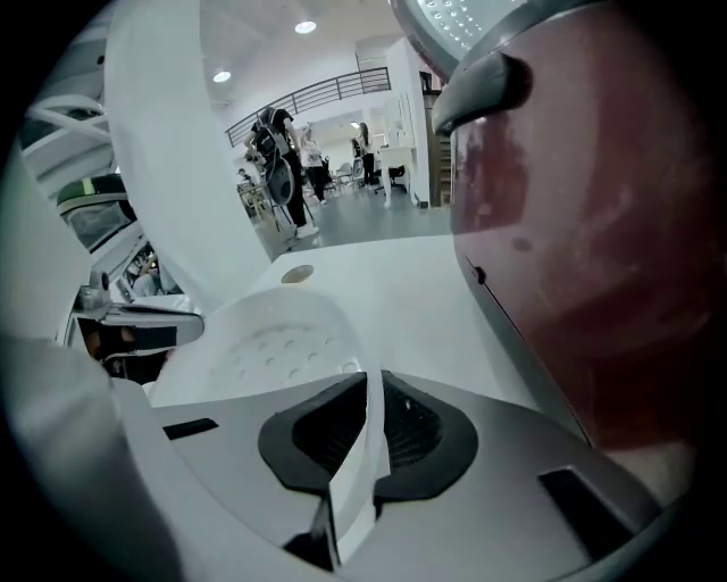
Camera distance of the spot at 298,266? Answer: 300 millimetres
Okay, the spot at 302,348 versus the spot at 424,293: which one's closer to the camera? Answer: the spot at 302,348
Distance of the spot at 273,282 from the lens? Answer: 275 millimetres
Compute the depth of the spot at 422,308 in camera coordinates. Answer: 183 millimetres
